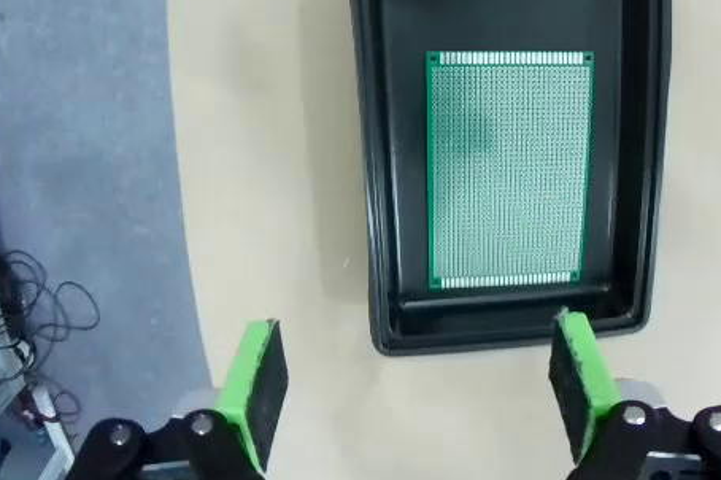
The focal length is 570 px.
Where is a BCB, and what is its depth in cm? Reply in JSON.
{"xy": [512, 170], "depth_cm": 27.5}
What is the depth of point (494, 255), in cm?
28.7
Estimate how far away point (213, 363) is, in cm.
30.0
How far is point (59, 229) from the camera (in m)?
1.189
